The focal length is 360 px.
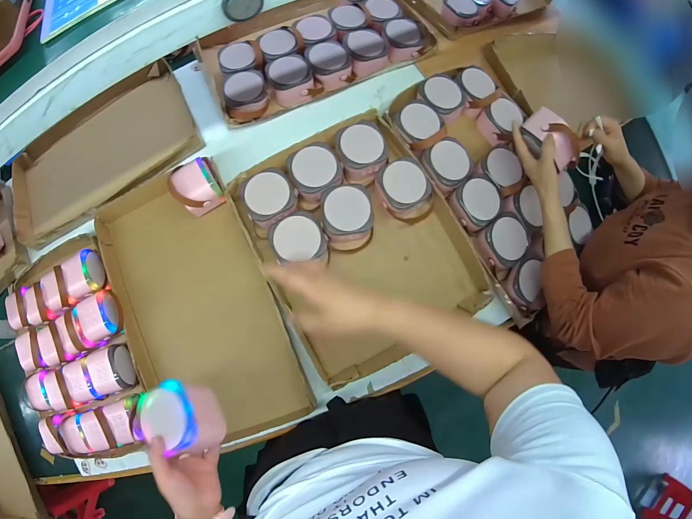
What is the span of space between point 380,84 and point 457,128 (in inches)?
7.78

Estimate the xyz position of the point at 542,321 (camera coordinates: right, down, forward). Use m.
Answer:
(0.451, 0.134, 0.696)

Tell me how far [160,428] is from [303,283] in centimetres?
24.9

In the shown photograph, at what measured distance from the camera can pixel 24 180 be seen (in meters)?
0.632

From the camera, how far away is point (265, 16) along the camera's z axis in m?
0.682

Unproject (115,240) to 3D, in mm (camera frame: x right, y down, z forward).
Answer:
(-478, -41, 627)

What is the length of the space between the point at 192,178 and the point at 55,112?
37.1 cm

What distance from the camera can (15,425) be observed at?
539 millimetres

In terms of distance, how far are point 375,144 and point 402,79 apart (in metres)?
0.237

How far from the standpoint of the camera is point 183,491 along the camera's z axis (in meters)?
0.307

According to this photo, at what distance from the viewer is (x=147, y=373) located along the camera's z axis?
1.852 ft

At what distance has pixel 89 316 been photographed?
52.6 centimetres

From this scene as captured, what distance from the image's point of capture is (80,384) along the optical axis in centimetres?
49.1

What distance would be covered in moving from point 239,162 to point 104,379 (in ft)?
1.656

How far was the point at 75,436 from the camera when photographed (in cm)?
47.2

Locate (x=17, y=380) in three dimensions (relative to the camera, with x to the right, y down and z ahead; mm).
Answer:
(-825, 336, 581)

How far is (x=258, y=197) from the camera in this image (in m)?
0.592
